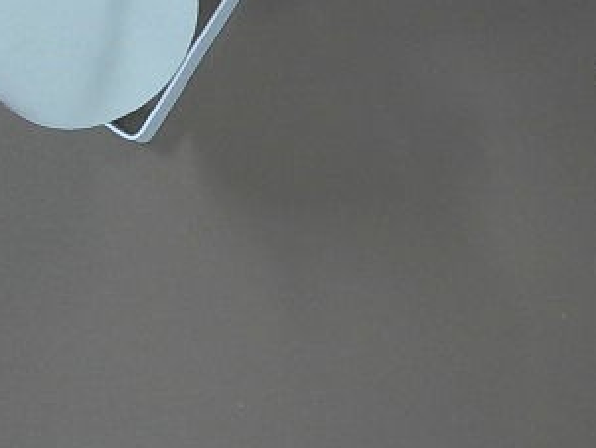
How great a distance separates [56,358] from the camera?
1.205 feet

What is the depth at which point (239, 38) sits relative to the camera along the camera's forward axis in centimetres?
36.5

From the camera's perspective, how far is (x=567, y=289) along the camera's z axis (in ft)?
1.114

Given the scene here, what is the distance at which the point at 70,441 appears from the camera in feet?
1.203

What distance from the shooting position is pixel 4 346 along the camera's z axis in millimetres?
370

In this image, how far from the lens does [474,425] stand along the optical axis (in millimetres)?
344

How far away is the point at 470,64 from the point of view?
350 millimetres

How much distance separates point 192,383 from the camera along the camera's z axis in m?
0.360

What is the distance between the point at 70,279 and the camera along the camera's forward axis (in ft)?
1.207
